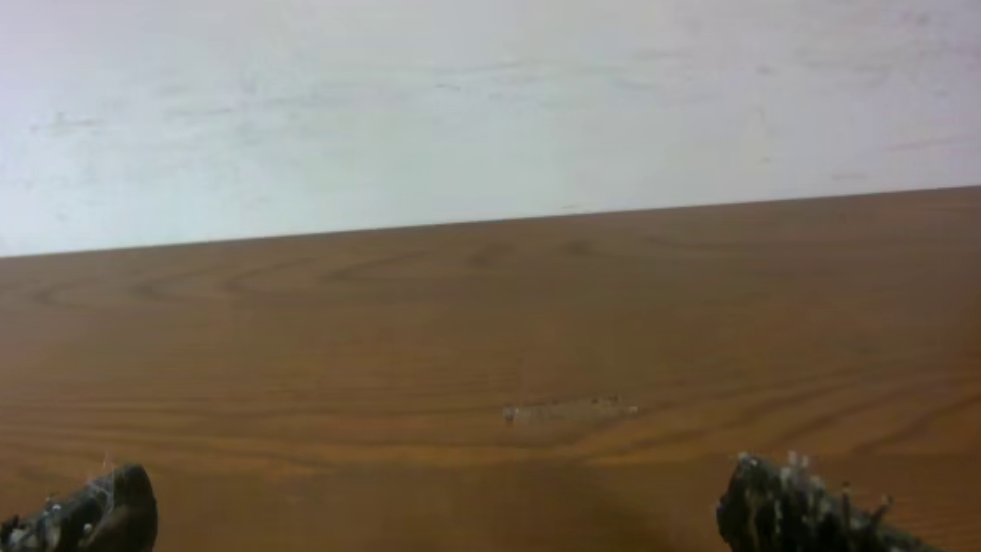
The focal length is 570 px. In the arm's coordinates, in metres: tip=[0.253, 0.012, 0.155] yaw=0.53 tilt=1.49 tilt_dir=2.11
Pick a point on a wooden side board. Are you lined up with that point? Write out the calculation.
Wooden side board: pixel (298, 368)
Where the gripper would land if lowered straight down: below the picture
Offset right in the picture ≈ -0.117 m
Offset up in the picture ≈ 0.279 m
Picture right, in the arm's axes = (cos(yaw), sin(yaw)) = (cos(0.53), sin(0.53)) = (0.863, 0.506)
Picture up, in the arm's axes = (-sin(yaw), cos(yaw)) = (-0.506, 0.863)
Move = offset right × picture right + offset up × picture up = -0.117 × (0.863, 0.506) + 0.279 × (-0.506, 0.863) = (-0.242, 0.182) m
Target = tip + move = (0.253, 0.012) + (-0.242, 0.182) = (0.011, 0.194) m
Distance to move = √((-0.242)² + 0.182²) = 0.303 m
Lined up (within 0.02 m)? 0.303 ≥ 0.02, so no
